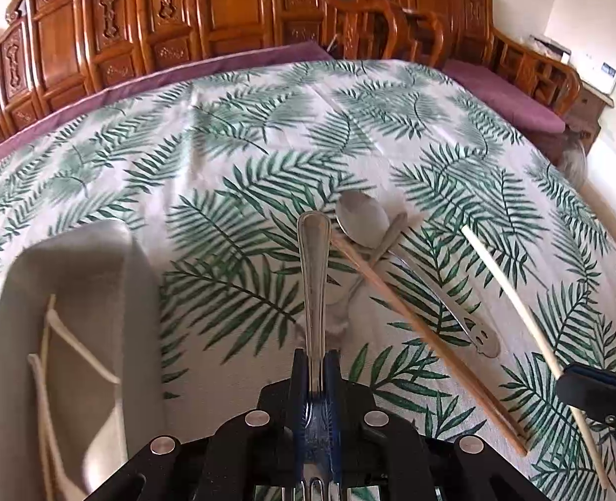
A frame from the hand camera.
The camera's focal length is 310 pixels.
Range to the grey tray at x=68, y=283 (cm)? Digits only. 19.0
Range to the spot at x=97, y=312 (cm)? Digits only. 18.3
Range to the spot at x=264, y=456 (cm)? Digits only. 6.7
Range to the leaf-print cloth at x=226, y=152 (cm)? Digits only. 30.4
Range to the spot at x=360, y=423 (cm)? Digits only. 7.4
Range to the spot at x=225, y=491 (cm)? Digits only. 4.9
